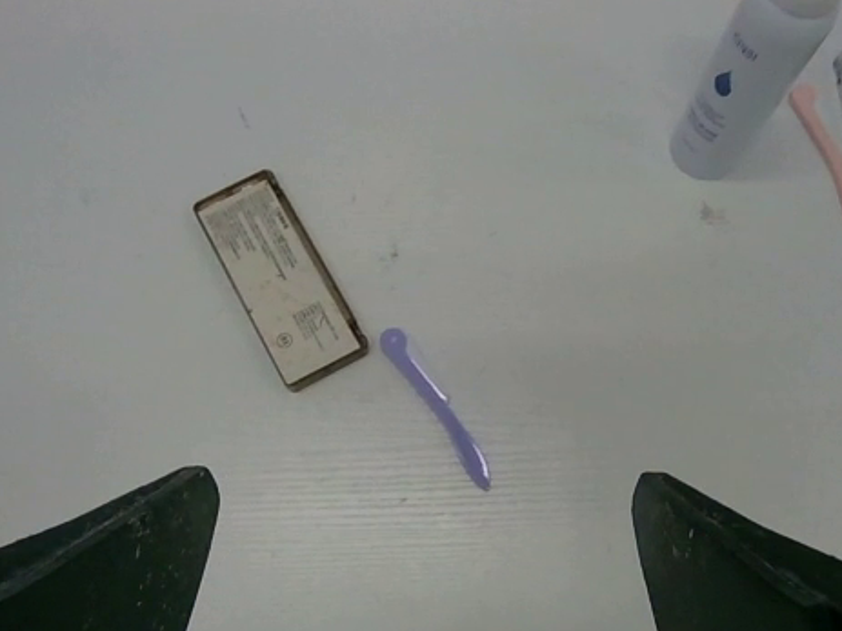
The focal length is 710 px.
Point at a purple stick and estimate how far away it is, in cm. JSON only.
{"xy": [435, 406], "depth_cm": 39.6}
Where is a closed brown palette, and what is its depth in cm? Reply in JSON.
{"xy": [279, 280], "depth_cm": 40.2}
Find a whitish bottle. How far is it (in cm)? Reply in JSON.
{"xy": [750, 68], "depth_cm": 34.2}
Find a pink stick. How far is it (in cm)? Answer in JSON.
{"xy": [830, 153], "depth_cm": 43.3}
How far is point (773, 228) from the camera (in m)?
0.424
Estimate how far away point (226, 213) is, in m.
0.413
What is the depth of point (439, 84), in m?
0.448
